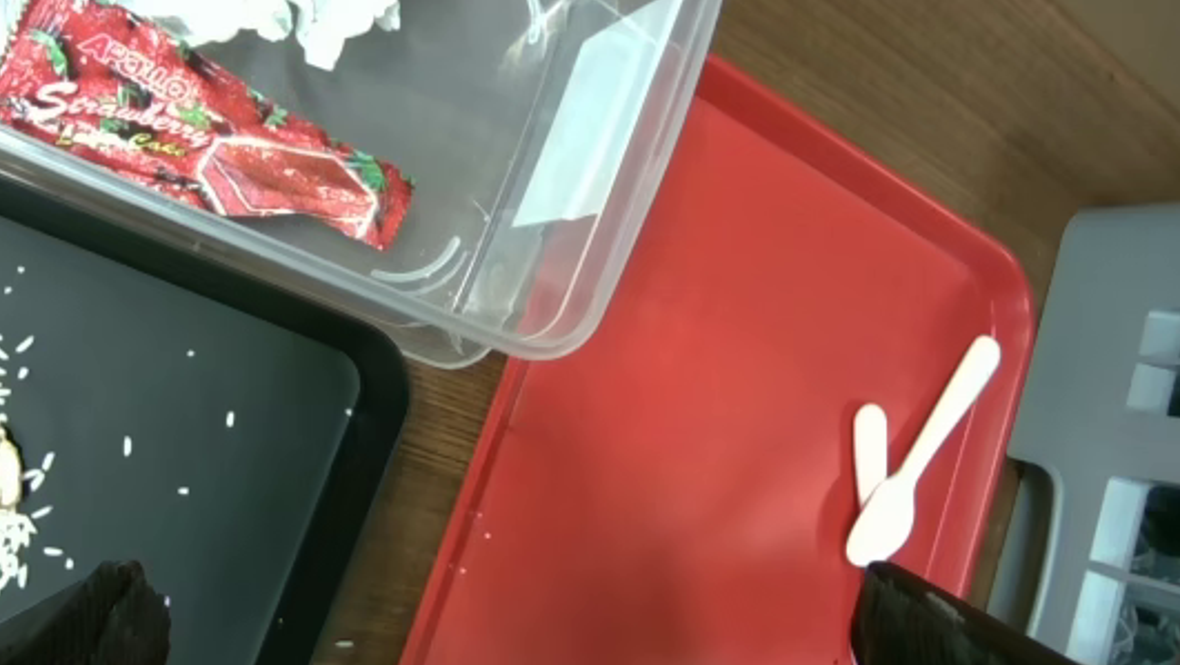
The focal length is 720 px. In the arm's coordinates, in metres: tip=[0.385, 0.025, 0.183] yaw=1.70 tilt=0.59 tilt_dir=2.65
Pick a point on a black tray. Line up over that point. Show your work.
Black tray: pixel (121, 301)
Going straight down, the gripper lands at: (322, 438)
Offset right in the image: about -0.069 m
Offset up in the image: about 0.049 m
Image right, in the arm's axes = (cos(yaw), sin(yaw)) = (cos(1.70), sin(1.70)) = (-0.129, 0.992)
Image up, in the arm's axes = (-sin(yaw), cos(yaw)) = (-0.992, -0.129)
Move = offset right * image right + offset up * image up = -0.069 * (-0.129, 0.992) + 0.049 * (-0.992, -0.129) = (-0.040, -0.075) m
Goal = tip + move = (0.385, 0.025) + (-0.040, -0.075) = (0.345, -0.050) m
Length of the move = sqrt((-0.040)^2 + (-0.075)^2) = 0.085 m
Lined up already (within 0.02 m)? 0.085 >= 0.02, so no
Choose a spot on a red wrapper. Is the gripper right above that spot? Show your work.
Red wrapper: pixel (101, 87)
Going straight down, the gripper lands at: (322, 438)
Offset right in the image: about -0.075 m
Offset up in the image: about 0.118 m
Image right, in the arm's axes = (cos(yaw), sin(yaw)) = (cos(1.70), sin(1.70)) = (-0.129, 0.992)
Image up, in the arm's axes = (-sin(yaw), cos(yaw)) = (-0.992, -0.129)
Move = offset right * image right + offset up * image up = -0.075 * (-0.129, 0.992) + 0.118 * (-0.992, -0.129) = (-0.107, -0.090) m
Goal = tip + move = (0.385, 0.025) + (-0.107, -0.090) = (0.278, -0.065) m
Length of the move = sqrt((-0.107)^2 + (-0.090)^2) = 0.140 m
Lined up (within 0.02 m)? 0.140 >= 0.02, so no
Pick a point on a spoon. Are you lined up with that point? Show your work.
Spoon: pixel (881, 530)
Going straight down, the gripper lands at: (322, 438)
Offset right in the image: about 0.276 m
Offset up in the image: about -0.054 m
Image right, in the arm's axes = (cos(yaw), sin(yaw)) = (cos(1.70), sin(1.70)) = (-0.129, 0.992)
Image up, in the arm's axes = (-sin(yaw), cos(yaw)) = (-0.992, -0.129)
Move = offset right * image right + offset up * image up = 0.276 * (-0.129, 0.992) + (-0.054) * (-0.992, -0.129) = (0.018, 0.281) m
Goal = tip + move = (0.385, 0.025) + (0.018, 0.281) = (0.403, 0.306) m
Length of the move = sqrt(0.018^2 + 0.281^2) = 0.282 m
Lined up (within 0.02 m)? 0.282 >= 0.02, so no
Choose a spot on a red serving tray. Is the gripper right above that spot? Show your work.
Red serving tray: pixel (638, 601)
Going straight down, the gripper lands at: (322, 438)
Offset right in the image: about 0.142 m
Offset up in the image: about -0.079 m
Image right, in the arm's axes = (cos(yaw), sin(yaw)) = (cos(1.70), sin(1.70)) = (-0.129, 0.992)
Image up, in the arm's axes = (-sin(yaw), cos(yaw)) = (-0.992, -0.129)
Move = offset right * image right + offset up * image up = 0.142 * (-0.129, 0.992) + (-0.079) * (-0.992, -0.129) = (0.060, 0.151) m
Goal = tip + move = (0.385, 0.025) + (0.060, 0.151) = (0.445, 0.176) m
Length of the move = sqrt(0.060^2 + 0.151^2) = 0.162 m
Lined up (within 0.02 m)? 0.162 >= 0.02, so no
